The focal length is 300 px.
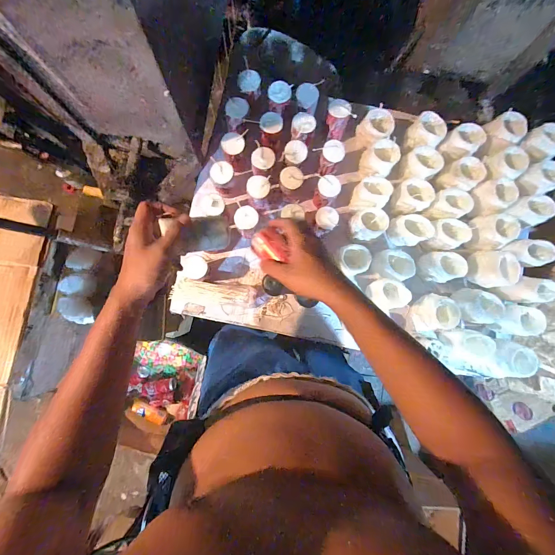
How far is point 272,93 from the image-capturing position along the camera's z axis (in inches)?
25.91

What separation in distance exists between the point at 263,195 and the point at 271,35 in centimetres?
59.8

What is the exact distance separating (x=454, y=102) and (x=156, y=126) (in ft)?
2.31

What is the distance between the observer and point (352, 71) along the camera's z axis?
838mm

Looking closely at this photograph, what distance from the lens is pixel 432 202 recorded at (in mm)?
658

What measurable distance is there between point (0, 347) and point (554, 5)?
1.12 metres

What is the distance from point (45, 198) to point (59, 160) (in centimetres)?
21.4

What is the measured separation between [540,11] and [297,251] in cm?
64.4

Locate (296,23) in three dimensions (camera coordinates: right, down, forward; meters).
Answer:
(0.074, -0.986, 1.146)

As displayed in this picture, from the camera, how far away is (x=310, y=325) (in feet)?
2.29

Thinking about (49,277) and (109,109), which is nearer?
(109,109)

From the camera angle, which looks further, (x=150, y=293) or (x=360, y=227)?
(x=360, y=227)

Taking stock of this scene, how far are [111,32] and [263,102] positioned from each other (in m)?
0.38

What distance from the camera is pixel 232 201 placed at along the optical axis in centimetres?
66.3

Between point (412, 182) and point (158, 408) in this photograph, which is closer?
point (412, 182)

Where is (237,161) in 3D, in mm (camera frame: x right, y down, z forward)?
(-92, -265, 677)

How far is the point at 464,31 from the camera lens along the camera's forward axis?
60.1 centimetres

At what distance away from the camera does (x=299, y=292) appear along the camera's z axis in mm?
419

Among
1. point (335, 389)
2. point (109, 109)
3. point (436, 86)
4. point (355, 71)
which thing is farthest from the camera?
point (355, 71)

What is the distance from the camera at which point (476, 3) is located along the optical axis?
1.821ft

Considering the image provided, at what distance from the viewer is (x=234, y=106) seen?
649 millimetres

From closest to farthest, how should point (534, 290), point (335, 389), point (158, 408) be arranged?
1. point (335, 389)
2. point (534, 290)
3. point (158, 408)

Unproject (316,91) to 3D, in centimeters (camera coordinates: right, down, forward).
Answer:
(8.7, -41.7, 66.3)
